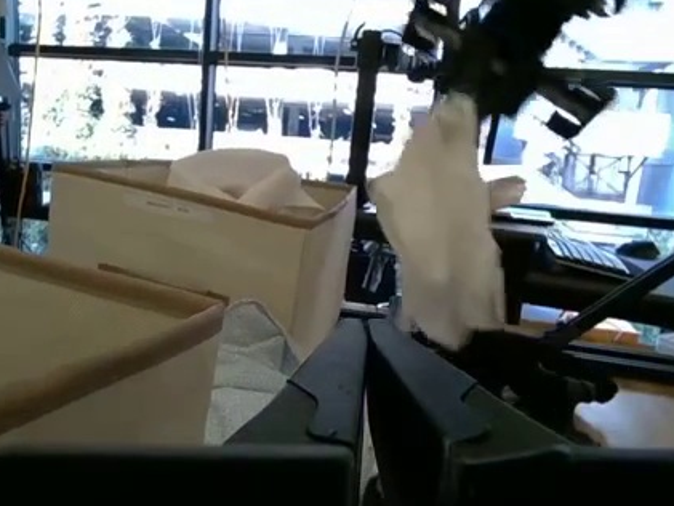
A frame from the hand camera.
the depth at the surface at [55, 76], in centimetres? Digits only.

314.7

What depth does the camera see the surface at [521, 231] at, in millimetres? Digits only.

1138

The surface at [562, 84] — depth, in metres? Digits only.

0.435

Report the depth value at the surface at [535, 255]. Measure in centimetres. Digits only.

113.8

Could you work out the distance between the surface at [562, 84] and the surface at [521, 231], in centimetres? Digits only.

73.9

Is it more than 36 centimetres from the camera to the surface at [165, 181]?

yes

